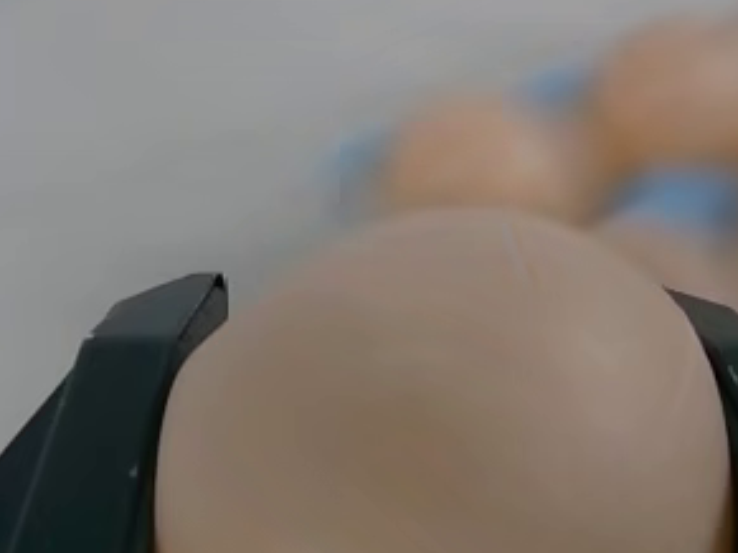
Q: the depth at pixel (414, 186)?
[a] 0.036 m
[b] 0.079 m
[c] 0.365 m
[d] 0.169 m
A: [d]
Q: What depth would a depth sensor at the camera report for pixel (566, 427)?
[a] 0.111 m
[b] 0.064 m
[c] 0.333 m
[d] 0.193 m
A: [b]
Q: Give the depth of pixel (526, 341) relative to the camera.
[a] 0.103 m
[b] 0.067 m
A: [b]
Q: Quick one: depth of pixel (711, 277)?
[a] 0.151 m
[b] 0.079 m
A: [a]
